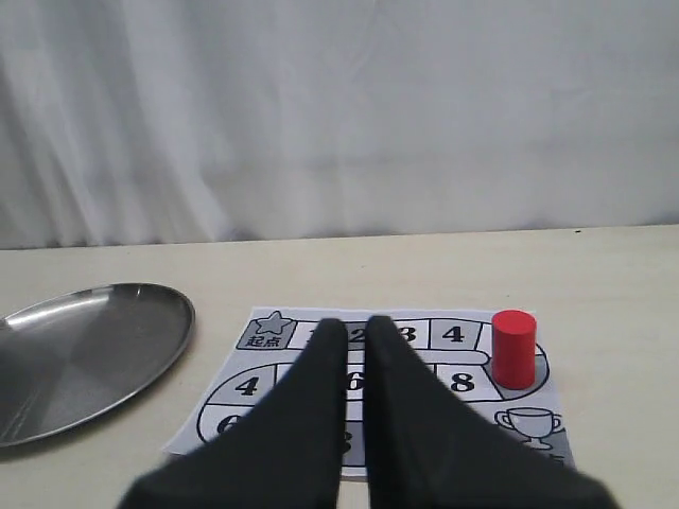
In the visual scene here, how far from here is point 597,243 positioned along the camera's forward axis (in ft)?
2.08

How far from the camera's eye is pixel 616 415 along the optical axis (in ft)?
1.27

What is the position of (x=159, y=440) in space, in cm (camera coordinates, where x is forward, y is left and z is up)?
(41.9, 14.2, -16.4)

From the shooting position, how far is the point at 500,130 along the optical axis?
0.65 meters

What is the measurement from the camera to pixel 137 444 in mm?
418

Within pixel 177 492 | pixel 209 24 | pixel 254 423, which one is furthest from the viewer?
pixel 209 24

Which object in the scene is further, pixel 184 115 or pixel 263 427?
pixel 184 115

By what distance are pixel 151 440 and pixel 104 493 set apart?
0.05 metres

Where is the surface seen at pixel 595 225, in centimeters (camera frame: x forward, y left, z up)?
(67.7, -33.1, 1.1)

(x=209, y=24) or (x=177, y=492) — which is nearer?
(x=177, y=492)

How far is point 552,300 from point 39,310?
0.57 metres

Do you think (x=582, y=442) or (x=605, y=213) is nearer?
(x=582, y=442)

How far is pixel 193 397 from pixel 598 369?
0.34 m

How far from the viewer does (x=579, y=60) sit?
60.2 cm

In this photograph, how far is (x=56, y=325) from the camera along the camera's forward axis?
1.967 ft

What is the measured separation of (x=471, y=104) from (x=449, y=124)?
3.5 centimetres

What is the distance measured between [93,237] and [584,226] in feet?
2.31

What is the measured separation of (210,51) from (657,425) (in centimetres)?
61.2

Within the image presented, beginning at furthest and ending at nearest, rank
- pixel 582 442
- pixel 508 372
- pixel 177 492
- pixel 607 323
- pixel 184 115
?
pixel 184 115 > pixel 607 323 > pixel 508 372 > pixel 582 442 > pixel 177 492

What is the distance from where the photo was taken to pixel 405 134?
671 mm

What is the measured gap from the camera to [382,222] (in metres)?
0.73

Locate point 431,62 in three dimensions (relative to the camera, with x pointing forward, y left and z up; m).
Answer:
(0.629, -0.112, 0.206)

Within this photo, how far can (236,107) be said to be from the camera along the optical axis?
697 mm
